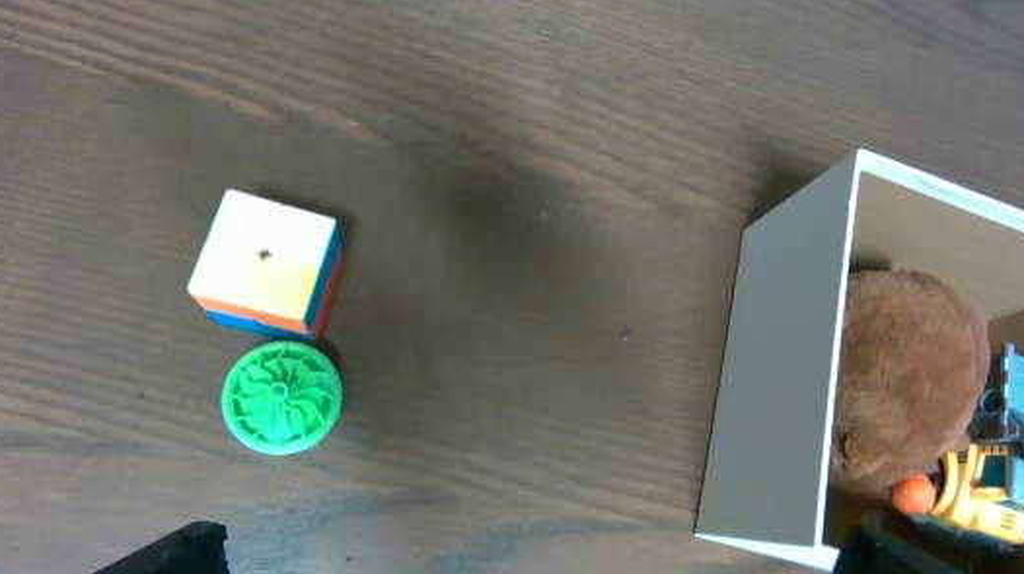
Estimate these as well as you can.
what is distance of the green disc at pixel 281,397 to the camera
Roughly 28.2 cm.
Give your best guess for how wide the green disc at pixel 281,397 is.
Something like 5.1 cm.
